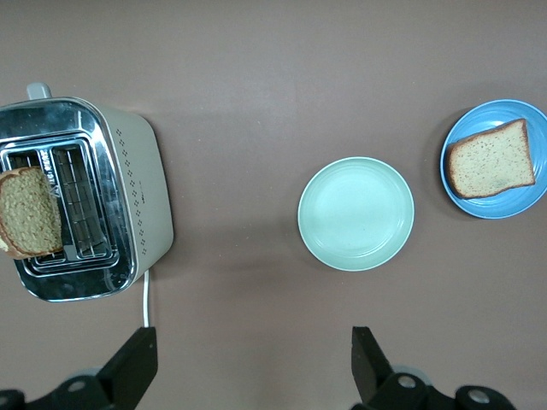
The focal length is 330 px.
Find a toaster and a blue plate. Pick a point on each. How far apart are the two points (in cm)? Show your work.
Toaster: pixel (96, 151), depth ≈ 38.6 cm
Blue plate: pixel (491, 114), depth ≈ 55.8 cm
Gap across the image ≈ 58.4 cm
Depth gap = 55.8 - 38.6 = 17.2 cm
Distance = sqrt(gap across the image^2 + depth gap^2) = sqrt(58.4^2 + 17.2^2) = 60.9 cm
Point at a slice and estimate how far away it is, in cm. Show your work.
Pixel: (489, 162)
Opposite edges: (447, 173), (529, 151)
Apparent span = sqrt((529 - 447)^2 + (173 - 151)^2) = 85 px
Real span ≈ 14.3 cm
Depth = focal length * real span / apparent span = 330 * 14.3 / 85 = 55.5 cm
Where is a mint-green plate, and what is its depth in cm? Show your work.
Pixel: (355, 208)
Opposite edges: (298, 213), (413, 213)
Apparent span = 413 - 298 = 115 px
Real span ≈ 19.9 cm
Depth = focal length * real span / apparent span = 330 * 19.9 / 115 = 57.1 cm
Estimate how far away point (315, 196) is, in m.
0.575
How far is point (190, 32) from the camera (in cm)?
53.5
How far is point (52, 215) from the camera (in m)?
0.414
